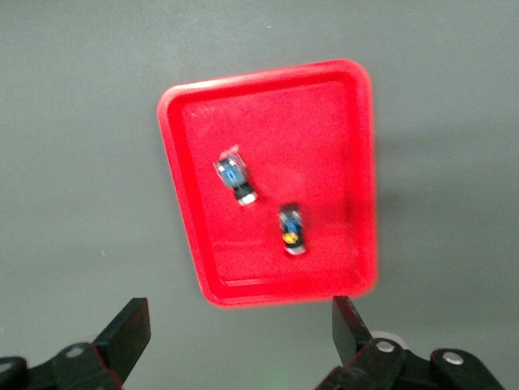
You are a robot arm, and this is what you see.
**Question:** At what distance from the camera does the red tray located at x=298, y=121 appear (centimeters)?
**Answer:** 41.4

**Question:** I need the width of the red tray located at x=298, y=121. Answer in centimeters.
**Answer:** 26.4

